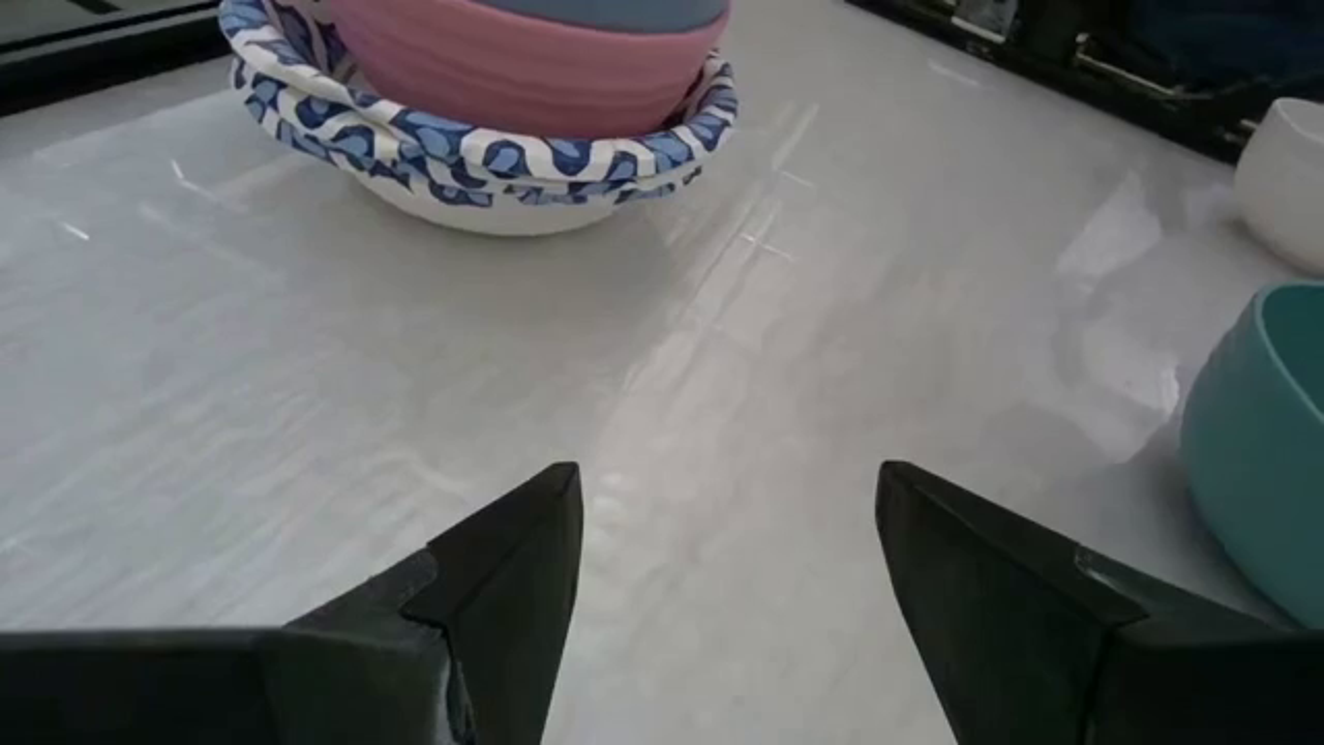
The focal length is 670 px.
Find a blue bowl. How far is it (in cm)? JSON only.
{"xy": [1252, 425], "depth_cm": 21.5}
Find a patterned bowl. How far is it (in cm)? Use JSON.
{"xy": [493, 183], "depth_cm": 18.4}
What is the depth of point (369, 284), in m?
0.24
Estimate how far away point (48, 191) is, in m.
0.23
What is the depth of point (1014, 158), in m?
0.46
